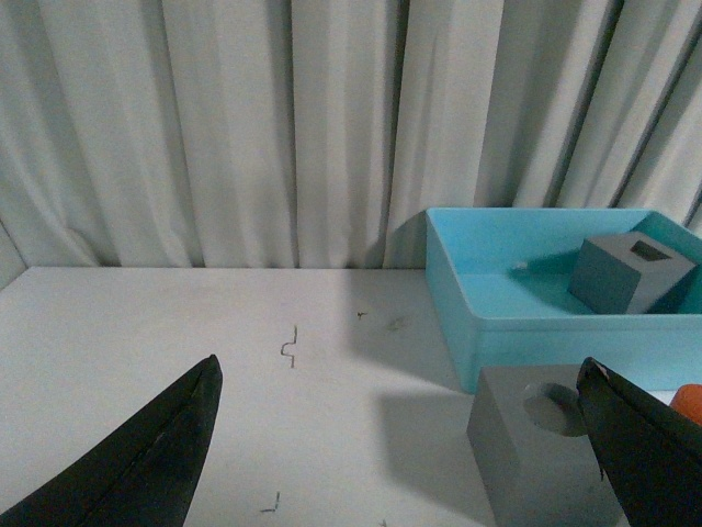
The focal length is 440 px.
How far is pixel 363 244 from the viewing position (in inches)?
24.29

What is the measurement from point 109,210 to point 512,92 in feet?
1.727

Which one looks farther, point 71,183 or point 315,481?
point 71,183

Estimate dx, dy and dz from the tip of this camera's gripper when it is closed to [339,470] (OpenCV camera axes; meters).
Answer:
(-0.018, 0.148, 0.267)

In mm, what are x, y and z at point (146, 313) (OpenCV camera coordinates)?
(-257, 55, 547)

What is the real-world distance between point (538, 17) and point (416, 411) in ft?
1.434

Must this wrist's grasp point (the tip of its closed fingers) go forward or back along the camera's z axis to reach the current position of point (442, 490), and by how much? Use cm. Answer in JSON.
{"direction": "forward", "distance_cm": 25.1}

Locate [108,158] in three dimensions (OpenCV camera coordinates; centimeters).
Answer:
(-29.2, -13.4, 52.3)

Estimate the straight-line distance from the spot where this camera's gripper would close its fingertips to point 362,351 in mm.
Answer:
398

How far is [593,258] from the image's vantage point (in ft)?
1.770

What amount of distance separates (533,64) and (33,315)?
67.5cm

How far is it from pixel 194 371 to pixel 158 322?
488 millimetres

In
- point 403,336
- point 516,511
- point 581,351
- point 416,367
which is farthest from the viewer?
point 403,336

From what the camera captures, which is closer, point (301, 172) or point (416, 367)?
point (416, 367)

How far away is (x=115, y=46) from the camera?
1.495 ft

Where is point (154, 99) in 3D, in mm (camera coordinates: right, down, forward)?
(-226, -195, 499)

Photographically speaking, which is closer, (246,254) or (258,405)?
(258,405)

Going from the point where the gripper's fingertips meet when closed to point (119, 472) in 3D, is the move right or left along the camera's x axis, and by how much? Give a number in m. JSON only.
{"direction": "left", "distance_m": 0.044}

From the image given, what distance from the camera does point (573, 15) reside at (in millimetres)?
462

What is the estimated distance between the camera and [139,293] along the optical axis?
1.915ft

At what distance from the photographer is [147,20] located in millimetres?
454

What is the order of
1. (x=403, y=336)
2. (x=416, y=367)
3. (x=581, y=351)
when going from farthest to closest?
1. (x=403, y=336)
2. (x=416, y=367)
3. (x=581, y=351)

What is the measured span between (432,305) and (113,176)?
431 mm

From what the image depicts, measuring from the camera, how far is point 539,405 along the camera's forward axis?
1.113ft

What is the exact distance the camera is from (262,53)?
18.61 inches

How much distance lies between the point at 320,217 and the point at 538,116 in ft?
0.974

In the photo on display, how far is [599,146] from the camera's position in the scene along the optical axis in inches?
21.29
